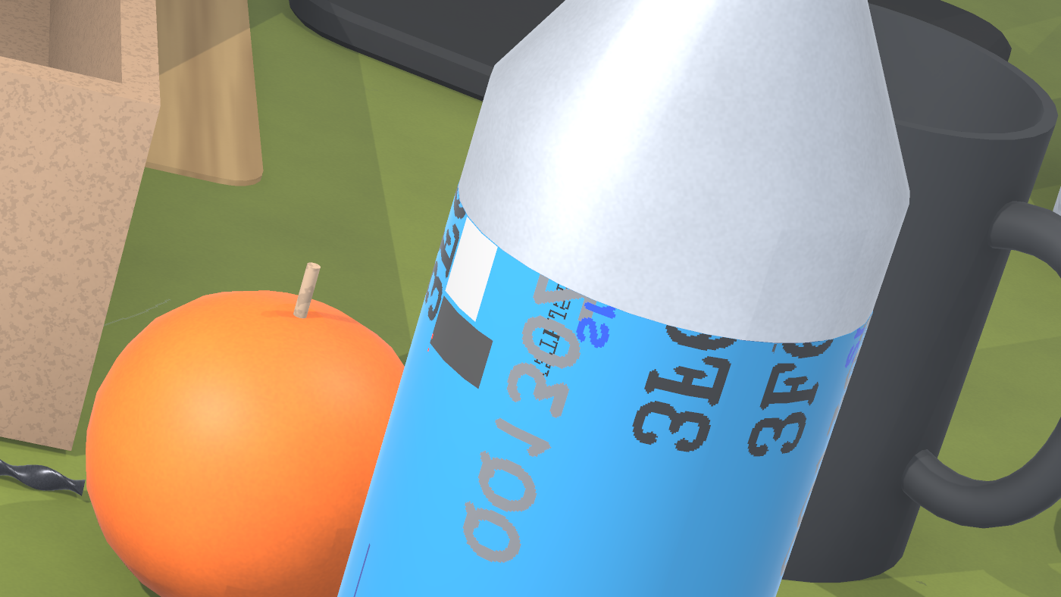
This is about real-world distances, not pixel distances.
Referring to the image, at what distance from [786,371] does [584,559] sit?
0.043 metres

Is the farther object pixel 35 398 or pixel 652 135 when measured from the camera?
pixel 35 398

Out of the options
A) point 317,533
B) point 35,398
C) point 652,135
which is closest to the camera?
point 652,135

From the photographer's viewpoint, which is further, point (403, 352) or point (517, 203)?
point (403, 352)

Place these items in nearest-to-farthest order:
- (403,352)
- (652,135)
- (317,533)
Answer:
(652,135) < (317,533) < (403,352)

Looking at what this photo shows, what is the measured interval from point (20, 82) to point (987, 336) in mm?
322

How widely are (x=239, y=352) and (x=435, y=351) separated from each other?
0.270 ft

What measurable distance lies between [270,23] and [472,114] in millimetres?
64

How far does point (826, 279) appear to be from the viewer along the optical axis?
58.7 centimetres

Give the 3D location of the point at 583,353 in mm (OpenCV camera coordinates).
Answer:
(8, 8, 586)

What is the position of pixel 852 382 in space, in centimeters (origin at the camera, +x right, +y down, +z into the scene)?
(6.6, 1.7, 77.4)

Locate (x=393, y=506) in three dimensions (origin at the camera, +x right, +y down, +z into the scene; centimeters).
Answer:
(-2.2, 3.4, 61.6)

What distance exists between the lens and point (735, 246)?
57.8 centimetres

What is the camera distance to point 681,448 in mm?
591

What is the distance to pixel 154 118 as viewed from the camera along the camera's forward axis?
724 millimetres

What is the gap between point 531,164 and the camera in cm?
58.6

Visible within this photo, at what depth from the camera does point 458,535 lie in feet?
1.982

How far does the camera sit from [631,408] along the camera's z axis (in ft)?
1.928

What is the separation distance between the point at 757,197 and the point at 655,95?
0.022 metres

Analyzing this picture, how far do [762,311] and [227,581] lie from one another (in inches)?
5.53

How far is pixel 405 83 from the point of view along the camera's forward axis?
39.68 inches

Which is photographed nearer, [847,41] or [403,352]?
[847,41]

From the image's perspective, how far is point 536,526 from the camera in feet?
1.959
